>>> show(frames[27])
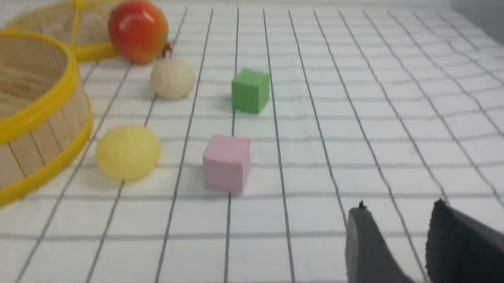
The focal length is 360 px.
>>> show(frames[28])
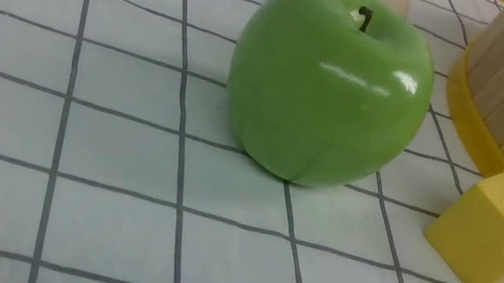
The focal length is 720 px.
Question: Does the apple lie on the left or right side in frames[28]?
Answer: right

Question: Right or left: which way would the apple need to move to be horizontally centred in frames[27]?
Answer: right

